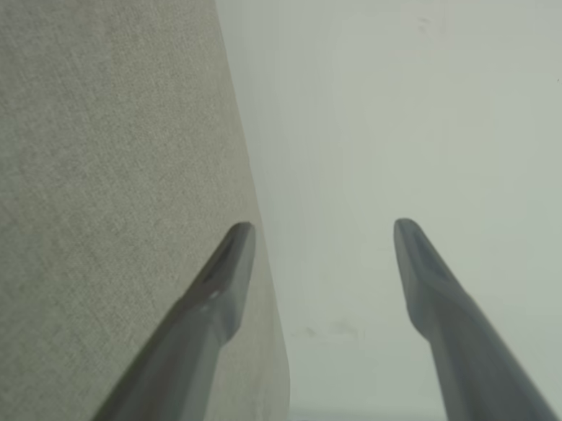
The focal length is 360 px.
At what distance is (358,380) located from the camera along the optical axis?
1.05 meters

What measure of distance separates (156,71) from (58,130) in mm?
92

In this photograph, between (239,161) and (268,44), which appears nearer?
(239,161)

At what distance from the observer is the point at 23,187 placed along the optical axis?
0.515 feet

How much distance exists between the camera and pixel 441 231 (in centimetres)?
71.7

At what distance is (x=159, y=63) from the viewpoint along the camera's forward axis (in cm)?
24.7

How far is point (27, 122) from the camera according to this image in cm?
15.8

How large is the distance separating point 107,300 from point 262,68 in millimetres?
490

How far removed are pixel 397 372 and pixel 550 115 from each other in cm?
80.6

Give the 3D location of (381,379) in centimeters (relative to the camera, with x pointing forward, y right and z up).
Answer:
(103.6, 30.1, -51.4)

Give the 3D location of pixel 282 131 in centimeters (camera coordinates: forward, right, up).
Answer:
(65.1, 0.3, 14.4)

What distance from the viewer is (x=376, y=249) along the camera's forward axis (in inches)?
30.28

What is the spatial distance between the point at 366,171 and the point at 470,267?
0.35 meters

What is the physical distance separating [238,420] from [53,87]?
0.34m

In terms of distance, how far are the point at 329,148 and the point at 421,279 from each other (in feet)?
1.93

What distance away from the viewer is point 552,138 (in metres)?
0.56

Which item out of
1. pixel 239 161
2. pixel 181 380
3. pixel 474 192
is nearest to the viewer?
pixel 181 380

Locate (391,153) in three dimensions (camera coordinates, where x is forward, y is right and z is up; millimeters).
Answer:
(637, 205, 106)

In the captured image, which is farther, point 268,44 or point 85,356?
point 268,44

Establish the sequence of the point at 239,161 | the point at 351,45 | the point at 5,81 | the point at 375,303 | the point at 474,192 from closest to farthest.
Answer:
the point at 5,81 < the point at 239,161 < the point at 351,45 < the point at 474,192 < the point at 375,303

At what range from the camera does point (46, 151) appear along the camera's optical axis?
16.6cm

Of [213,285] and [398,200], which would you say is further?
[398,200]

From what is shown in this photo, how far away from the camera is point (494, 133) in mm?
583
